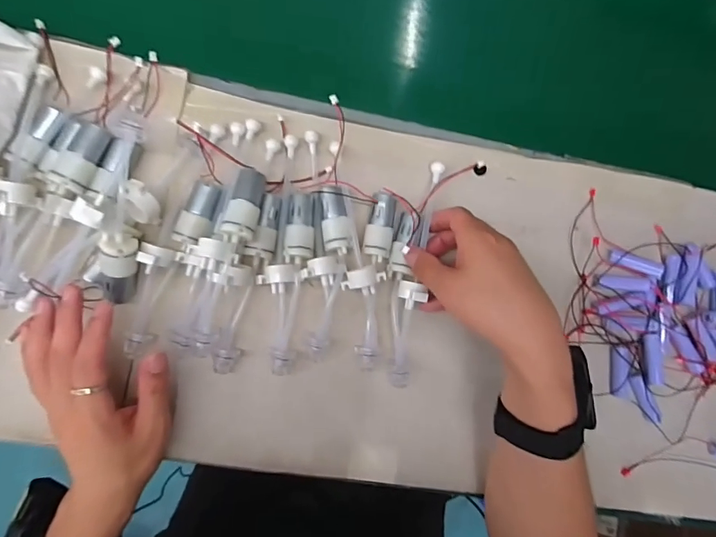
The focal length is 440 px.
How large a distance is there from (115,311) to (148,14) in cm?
36.3

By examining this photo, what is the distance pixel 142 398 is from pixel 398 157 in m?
0.303

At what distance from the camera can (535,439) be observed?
0.337 meters

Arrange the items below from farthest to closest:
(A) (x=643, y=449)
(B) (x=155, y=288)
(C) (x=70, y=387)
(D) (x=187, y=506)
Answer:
(D) (x=187, y=506), (A) (x=643, y=449), (B) (x=155, y=288), (C) (x=70, y=387)

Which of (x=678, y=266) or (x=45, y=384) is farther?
(x=678, y=266)

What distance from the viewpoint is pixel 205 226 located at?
39.1 cm

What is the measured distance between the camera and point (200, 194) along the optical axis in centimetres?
39.0

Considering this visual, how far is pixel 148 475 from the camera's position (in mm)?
359

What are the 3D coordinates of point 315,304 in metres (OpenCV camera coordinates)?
(-0.039, 0.033, 0.408)

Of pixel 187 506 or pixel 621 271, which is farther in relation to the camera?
pixel 187 506

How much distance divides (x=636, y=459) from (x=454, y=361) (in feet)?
0.660

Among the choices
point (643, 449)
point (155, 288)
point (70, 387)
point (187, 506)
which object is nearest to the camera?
point (70, 387)

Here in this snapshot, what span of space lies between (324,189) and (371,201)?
0.044 m

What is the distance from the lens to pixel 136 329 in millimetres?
384

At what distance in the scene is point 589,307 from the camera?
44.0cm

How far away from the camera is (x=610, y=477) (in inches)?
17.41

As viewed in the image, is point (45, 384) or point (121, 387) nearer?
point (45, 384)

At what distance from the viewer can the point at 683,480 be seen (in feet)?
1.410

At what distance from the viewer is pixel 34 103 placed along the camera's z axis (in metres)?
0.379

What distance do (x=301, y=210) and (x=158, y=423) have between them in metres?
0.208

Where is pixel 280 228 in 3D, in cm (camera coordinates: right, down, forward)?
(-7.0, -3.6, 40.4)

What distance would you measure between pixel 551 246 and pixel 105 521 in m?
0.455

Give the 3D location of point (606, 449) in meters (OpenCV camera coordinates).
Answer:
(0.251, 0.183, 0.442)
